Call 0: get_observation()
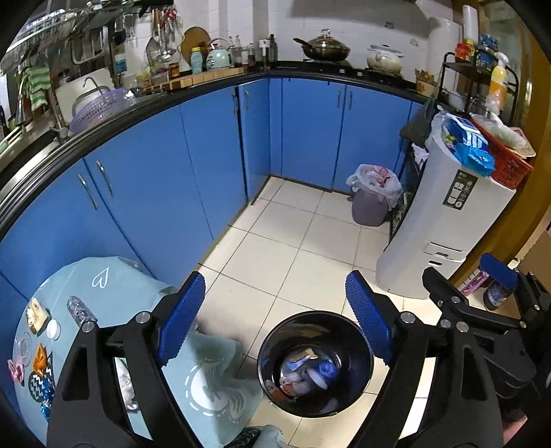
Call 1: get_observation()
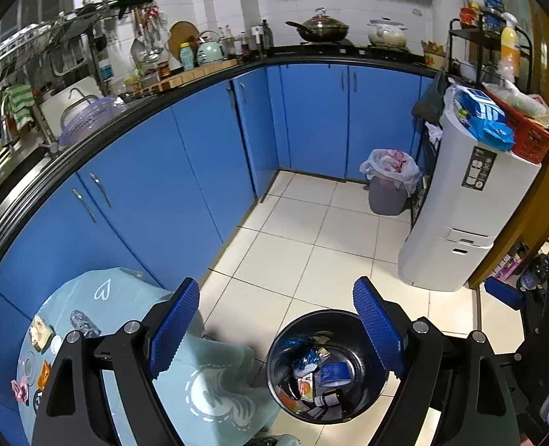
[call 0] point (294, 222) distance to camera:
122.1 cm
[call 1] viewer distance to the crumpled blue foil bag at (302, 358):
50.9 cm
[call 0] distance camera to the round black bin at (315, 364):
47.2 cm
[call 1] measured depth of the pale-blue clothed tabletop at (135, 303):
29.4 cm
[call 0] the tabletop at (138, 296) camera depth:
26.3 cm
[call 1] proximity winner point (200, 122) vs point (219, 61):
Point (200, 122)
